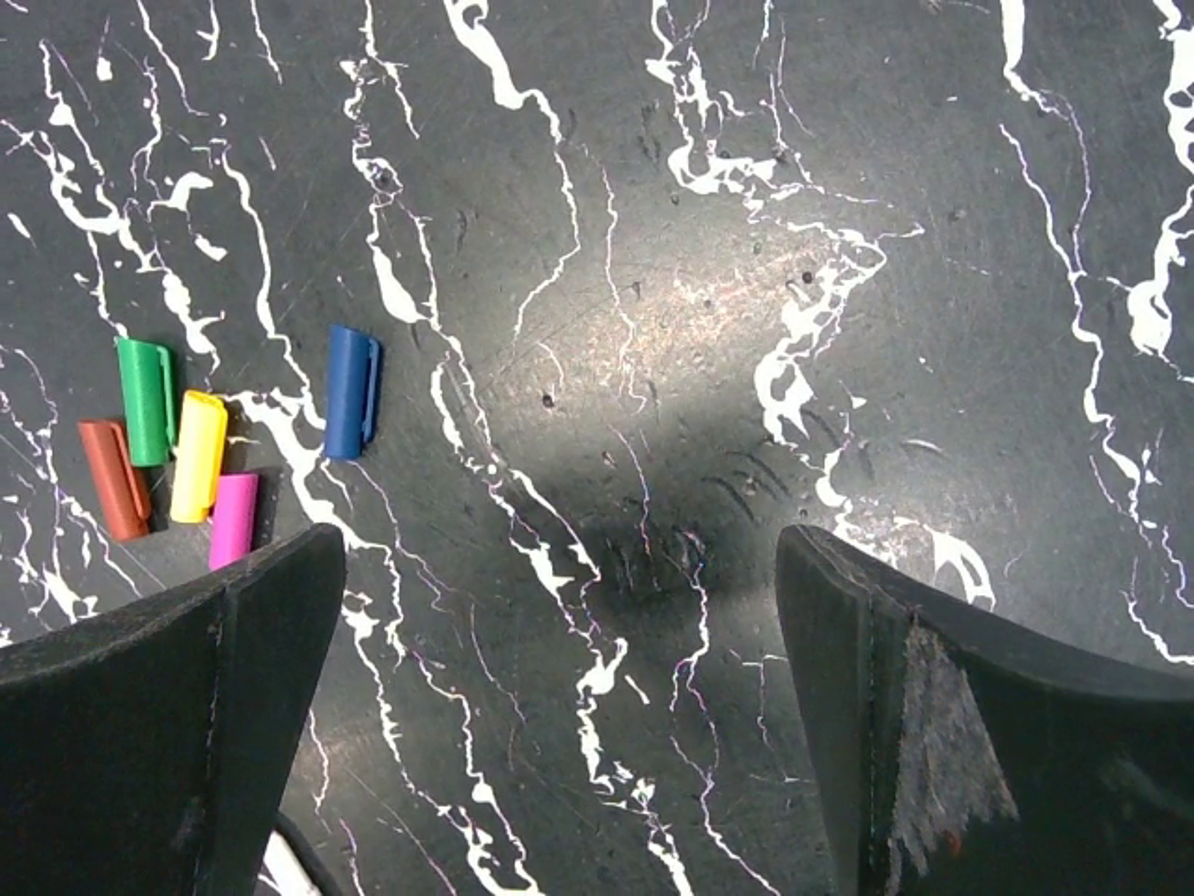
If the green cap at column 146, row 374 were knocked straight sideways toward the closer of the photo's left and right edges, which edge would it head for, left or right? left
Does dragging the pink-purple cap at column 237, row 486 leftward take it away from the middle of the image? yes
